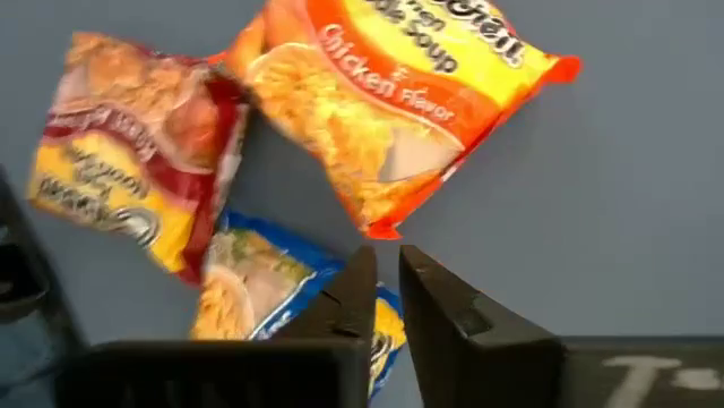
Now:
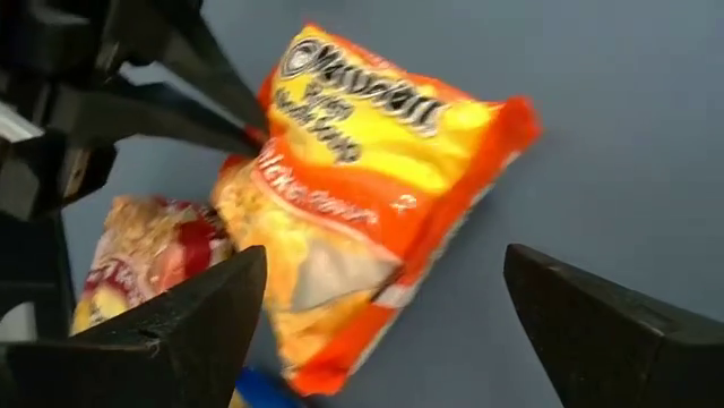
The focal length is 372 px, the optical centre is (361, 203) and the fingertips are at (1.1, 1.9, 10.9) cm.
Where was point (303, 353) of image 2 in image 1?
[379, 212]
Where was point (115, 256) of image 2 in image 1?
[106, 103]
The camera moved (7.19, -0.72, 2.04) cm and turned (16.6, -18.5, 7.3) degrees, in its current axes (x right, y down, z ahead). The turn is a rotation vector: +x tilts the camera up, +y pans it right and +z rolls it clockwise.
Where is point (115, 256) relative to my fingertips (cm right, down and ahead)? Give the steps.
In image 1: (106, 103)
Lens distortion: small
Without the rotation = (106, 103) rotated by (-16.6, 18.5, -7.3) degrees = (256, 241)
Shift in x = 256 - 115 = 141 px
Pixels from centre = 256 - 361 = -105 px
Depth = (focal length × move right - pixels from centre × move ahead) / shift = (372 × 7.19 - (-105) × 2.04) / 141 = (2674.68 - (-214.2)) / 141 = 2888.88 / 141 = 20.5 cm
Right of the camera = (x - centre x) × depth / focal length = (115 - 361) × 20.5 / 372 = -13.6 cm
Down from the camera = (y - centre y) × depth / focal length = (256 - 203) × 20.5 / 372 = 2.9 cm
From the fingertips = (right, down, depth) - fingertips = (-13.6, 2.9, 20.5) - (1.1, 1.9, 10.9) = (-14.7, 1.0, 9.6) cm
If I closed now, would that point be between the fingertips? no
